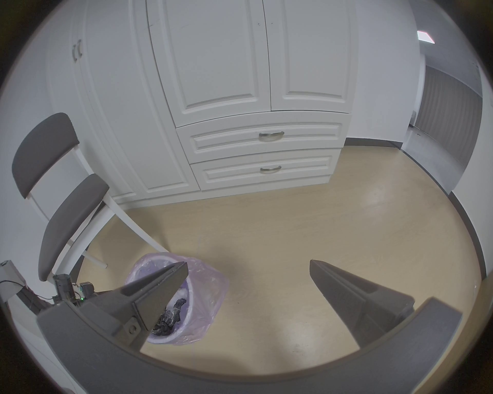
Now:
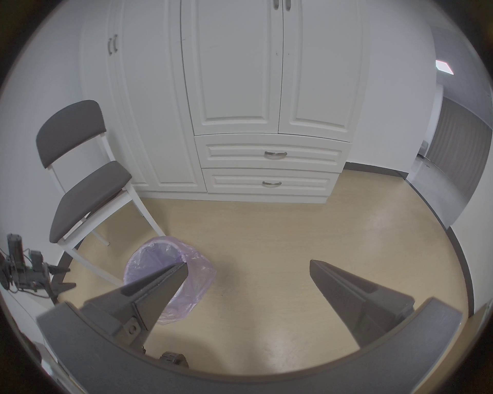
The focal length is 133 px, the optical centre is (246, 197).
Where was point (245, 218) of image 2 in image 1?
[248, 212]
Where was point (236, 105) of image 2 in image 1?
[219, 85]
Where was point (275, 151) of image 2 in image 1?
[270, 131]
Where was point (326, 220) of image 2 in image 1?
[334, 201]
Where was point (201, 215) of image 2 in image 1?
[198, 217]
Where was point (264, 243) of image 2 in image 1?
[273, 235]
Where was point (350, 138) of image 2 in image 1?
[348, 109]
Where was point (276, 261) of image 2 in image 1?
[290, 254]
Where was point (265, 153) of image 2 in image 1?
[259, 135]
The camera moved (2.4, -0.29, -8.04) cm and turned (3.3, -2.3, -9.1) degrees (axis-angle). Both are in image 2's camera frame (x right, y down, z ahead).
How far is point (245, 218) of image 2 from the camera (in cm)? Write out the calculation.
Same point in image 1: (248, 212)
Lens distortion: small
Without the rotation = (248, 212) rotated by (-3.3, 2.3, 9.1) degrees = (250, 220)
Disparity in x = 250 - 245 = 5 px, too small to triangulate
Depth by eye ≈ 77.8 cm
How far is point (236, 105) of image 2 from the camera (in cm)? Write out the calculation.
Same point in image 1: (219, 85)
Lens distortion: too large to triangulate
Depth by eye ≈ 49.6 cm
